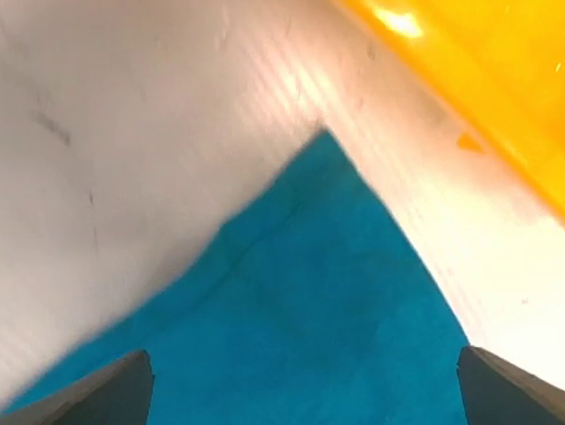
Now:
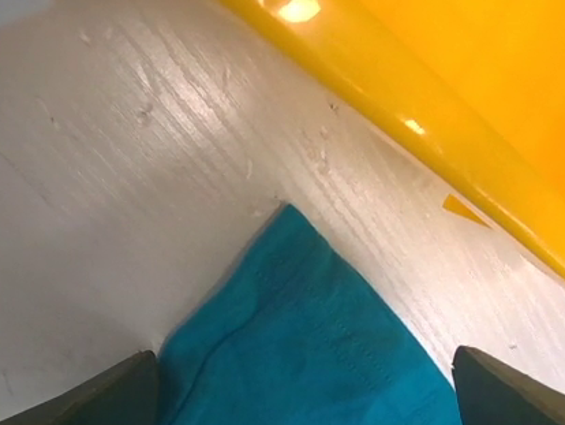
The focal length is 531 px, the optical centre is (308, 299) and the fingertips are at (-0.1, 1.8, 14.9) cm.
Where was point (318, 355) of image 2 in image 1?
[339, 266]
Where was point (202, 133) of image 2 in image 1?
[265, 64]
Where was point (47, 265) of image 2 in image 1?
[137, 150]
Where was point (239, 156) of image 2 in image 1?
[291, 86]
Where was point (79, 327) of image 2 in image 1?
[153, 203]
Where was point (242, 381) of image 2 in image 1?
[271, 276]
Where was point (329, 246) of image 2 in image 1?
[357, 170]
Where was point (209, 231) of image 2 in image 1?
[260, 143]
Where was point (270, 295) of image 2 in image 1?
[303, 205]
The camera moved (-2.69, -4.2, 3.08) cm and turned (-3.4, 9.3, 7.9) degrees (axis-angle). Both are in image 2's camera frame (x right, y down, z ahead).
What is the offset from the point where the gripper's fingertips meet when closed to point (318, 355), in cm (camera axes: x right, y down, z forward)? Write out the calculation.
Same point in image 1: (339, 266)
Lens distortion: small
With the camera's turn undone = (339, 266) rotated by (3.4, -9.3, -7.9) degrees = (246, 236)
Parallax in y = 236 - 355 = -119 px
Pixels from centre = 236 - 299 = -63 px
Depth = (focal length * move down - pixels from centre * move ahead) / parallax = (531 * (-4.2) - (-63) * 3.08) / (-119) = (-2230.2 - (-194.04)) / (-119) = -2036.16 / (-119) = 17.1 cm
Right of the camera = (x - centre x) * depth / focal length = (318 - 308) * 17.1 / 531 = 0.3 cm
Down from the camera = (y - centre y) * depth / focal length = (355 - 299) * 17.1 / 531 = 1.8 cm
Offset = (right, down, depth) - fingertips = (0.3, 1.8, 17.1) - (-0.1, 1.8, 14.9) = (0.4, 0.0, 2.2) cm
Would the fingertips close on that exact spot? maybe
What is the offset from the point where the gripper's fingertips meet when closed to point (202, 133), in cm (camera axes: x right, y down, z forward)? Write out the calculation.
Same point in image 1: (265, 64)
Lens distortion: small
With the camera's turn undone = (265, 64) rotated by (3.4, -9.3, -7.9) degrees = (137, 32)
Parallax in y = 32 - 133 = -101 px
Pixels from centre = 32 - 299 = -267 px
Depth = (focal length * move down - pixels from centre * move ahead) / parallax = (531 * (-4.2) - (-267) * 3.08) / (-101) = (-2230.2 - (-822.36)) / (-101) = -1407.84 / (-101) = 13.9 cm
Right of the camera = (x - centre x) * depth / focal length = (202 - 308) * 13.9 / 531 = -2.8 cm
Down from the camera = (y - centre y) * depth / focal length = (133 - 299) * 13.9 / 531 = -4.3 cm
Offset = (right, down, depth) - fingertips = (-2.8, -4.3, 13.9) - (-0.1, 1.8, 14.9) = (-2.7, -6.1, -1.0) cm
Would the fingertips close on that exact spot? no
